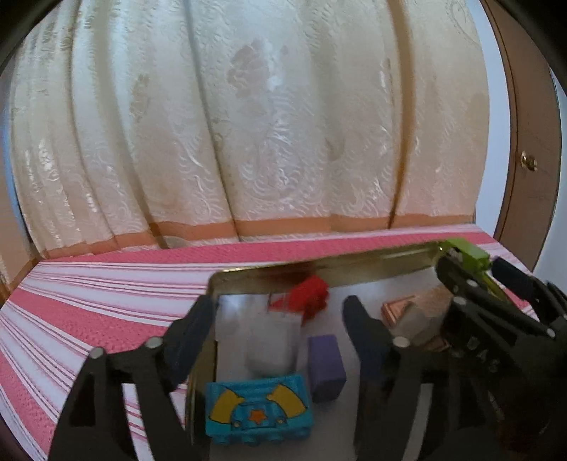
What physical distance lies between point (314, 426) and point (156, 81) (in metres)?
0.409

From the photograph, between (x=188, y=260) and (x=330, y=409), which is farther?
(x=188, y=260)

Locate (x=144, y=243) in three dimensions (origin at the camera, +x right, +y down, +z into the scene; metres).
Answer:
(-0.242, 0.001, 0.342)

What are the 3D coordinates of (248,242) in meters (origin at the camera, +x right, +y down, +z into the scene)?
(-0.047, 0.000, 0.357)

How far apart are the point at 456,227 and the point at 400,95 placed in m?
0.299

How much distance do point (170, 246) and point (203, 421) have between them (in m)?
0.340

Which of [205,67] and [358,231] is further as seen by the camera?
[358,231]

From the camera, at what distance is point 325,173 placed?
0.983 ft

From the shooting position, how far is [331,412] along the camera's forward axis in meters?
0.118

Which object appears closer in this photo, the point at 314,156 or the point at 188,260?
the point at 314,156

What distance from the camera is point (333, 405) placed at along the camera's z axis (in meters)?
0.122

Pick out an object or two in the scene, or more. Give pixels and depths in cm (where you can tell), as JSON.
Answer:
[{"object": "blue block", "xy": [259, 411], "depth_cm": 9.9}, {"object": "pink-and-white striped cloth", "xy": [89, 301]}, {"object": "purple block", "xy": [326, 367], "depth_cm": 11.7}, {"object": "red block", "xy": [308, 294], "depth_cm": 18.6}, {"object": "gold metal tin", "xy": [319, 266], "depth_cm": 21.7}, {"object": "cream curtain", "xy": [230, 124], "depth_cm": 26.6}]

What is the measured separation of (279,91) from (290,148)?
0.271ft

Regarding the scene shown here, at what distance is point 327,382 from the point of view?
0.357 feet

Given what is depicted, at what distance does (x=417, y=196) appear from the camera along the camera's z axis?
31.6 cm

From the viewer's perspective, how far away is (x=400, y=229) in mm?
351

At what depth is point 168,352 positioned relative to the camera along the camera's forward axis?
0.067 meters

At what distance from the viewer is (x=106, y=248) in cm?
34.3
